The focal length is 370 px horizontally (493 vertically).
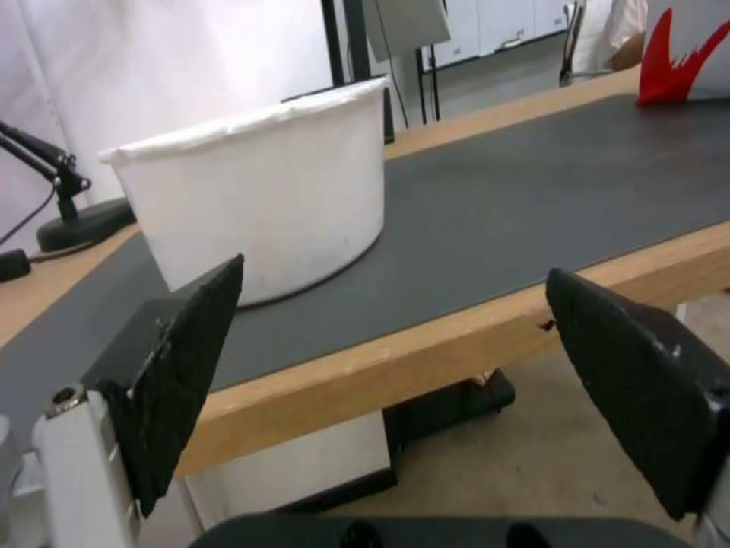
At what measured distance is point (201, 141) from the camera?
0.694 ft

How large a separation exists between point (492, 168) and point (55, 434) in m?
0.427

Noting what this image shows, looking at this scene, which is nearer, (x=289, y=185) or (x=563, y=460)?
(x=289, y=185)

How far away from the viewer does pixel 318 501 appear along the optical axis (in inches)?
43.19

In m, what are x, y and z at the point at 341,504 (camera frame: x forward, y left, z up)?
(1.102, 0.069, -0.515)

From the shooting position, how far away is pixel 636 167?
0.332m

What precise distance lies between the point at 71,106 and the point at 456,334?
89.2 centimetres

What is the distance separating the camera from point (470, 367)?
0.705 feet

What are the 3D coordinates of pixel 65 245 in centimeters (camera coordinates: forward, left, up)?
(56.0, 45.9, 3.4)

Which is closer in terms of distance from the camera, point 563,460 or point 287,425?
point 287,425

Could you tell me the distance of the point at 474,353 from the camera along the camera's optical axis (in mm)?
214

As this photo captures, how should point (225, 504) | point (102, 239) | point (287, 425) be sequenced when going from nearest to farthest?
point (287, 425)
point (102, 239)
point (225, 504)

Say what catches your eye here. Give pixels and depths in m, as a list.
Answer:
- bowl [258,206]: 0.242 m

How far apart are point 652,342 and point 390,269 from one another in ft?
0.675

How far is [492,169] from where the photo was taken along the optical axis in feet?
1.391

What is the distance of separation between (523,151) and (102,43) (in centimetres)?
80.2

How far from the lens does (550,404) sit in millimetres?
1226

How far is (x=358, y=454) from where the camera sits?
109.4cm
